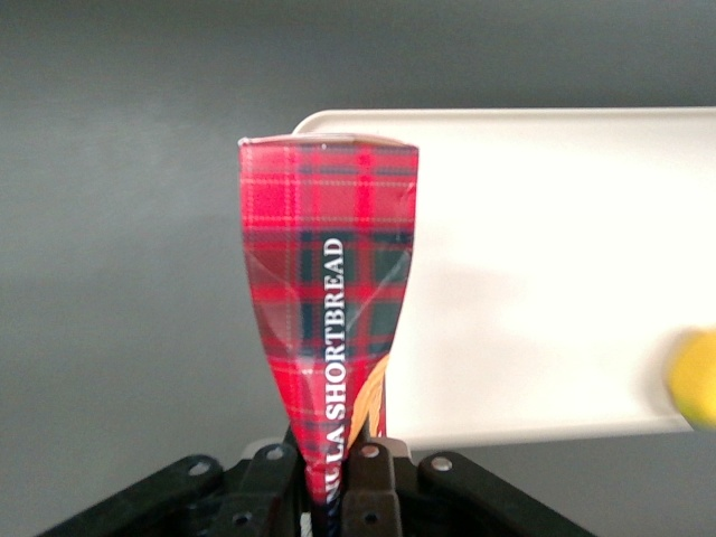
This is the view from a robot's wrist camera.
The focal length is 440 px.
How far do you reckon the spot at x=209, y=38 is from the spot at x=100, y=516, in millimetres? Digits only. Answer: 324
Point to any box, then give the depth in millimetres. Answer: x=331, y=291, 102 millimetres
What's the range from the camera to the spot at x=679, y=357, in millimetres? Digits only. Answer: 375
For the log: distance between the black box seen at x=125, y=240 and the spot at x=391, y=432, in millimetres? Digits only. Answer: not in this picture
